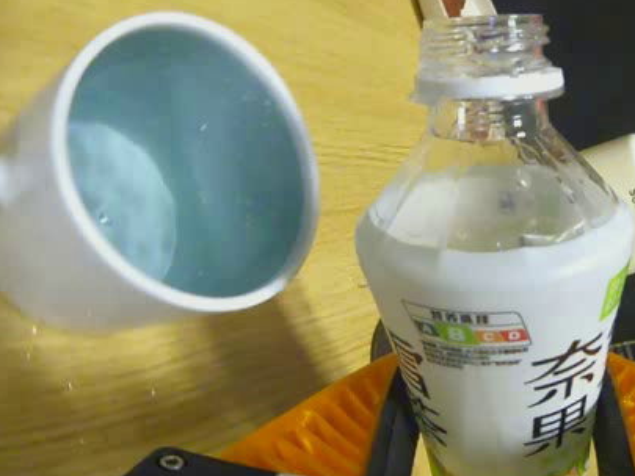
Depth to the uncapped juice bottle at pixel <497, 301>, please.
Answer: Approximately 8.0 cm.
Is the surface at <428, 332> or the surface at <188, 437> the nearer one?
Answer: The surface at <428, 332>.
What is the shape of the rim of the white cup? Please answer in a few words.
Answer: Round, like a circle
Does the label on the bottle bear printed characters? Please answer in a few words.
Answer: Yes, it does
Along the viewing direction, how far away is the surface at <427, 282>?
Answer: Approximately 8.5 cm.
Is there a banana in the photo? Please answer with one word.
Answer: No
Work out how far the surface at <450, 403> is from the camera's viewpoint.
Answer: Approximately 10.5 cm.
